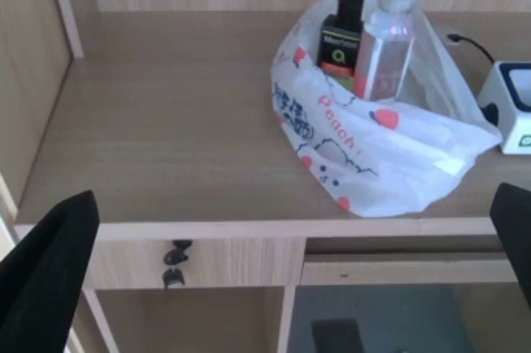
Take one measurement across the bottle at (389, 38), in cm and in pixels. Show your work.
Physical size: about 4.8 cm
Edge pixels: (363, 33), (412, 43)
Size in pixels = sqrt((412 - 363)^2 + (43 - 33)^2) = 50 px
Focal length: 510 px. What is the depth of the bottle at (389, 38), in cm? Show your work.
Distance = focal length * physical size / size in pixels = 510 * 4.8 / 50 = 49.0 cm
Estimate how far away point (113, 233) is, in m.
0.521
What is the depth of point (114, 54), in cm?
70.3
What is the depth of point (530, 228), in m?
0.113
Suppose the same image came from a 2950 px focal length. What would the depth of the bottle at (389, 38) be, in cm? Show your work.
Distance = focal length * physical size / size in pixels = 2950 * 4.8 / 50 = 283.2 cm
